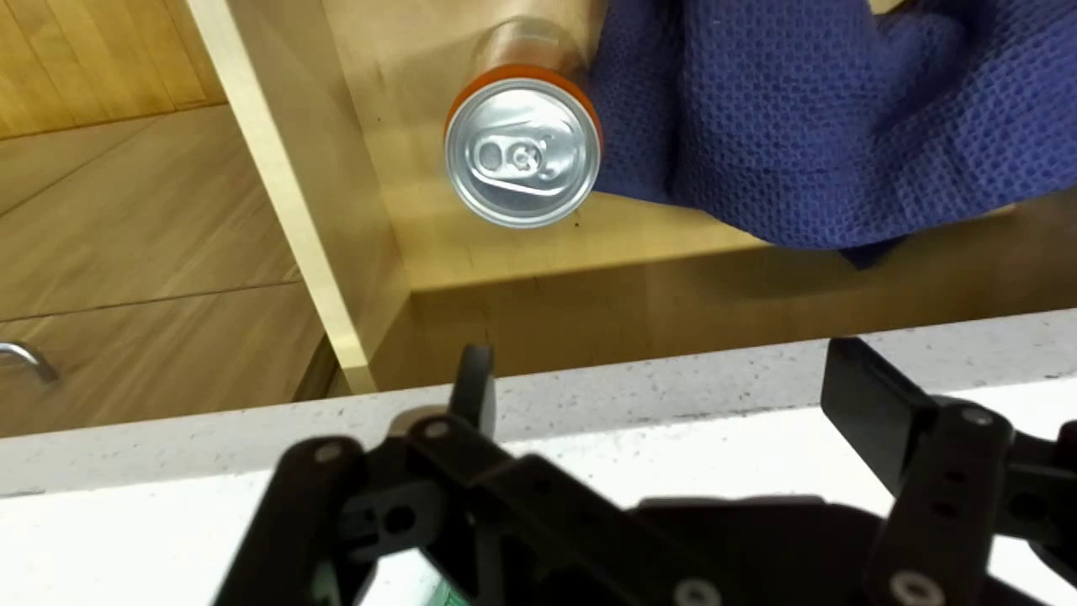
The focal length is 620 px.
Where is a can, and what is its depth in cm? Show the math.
Location: (522, 124)
Edge pixels: (447, 122), (598, 122)
Span in the image = 598 - 447 = 151 px
Actual span: about 5.4 cm
Distance from the camera = focal length * actual span / span in the image = 620 * 5.4 / 151 = 22.2 cm
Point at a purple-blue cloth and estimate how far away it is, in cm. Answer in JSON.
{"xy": [813, 119], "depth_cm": 25.4}
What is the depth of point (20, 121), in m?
1.027
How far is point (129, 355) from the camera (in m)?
0.372
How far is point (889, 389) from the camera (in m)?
0.131
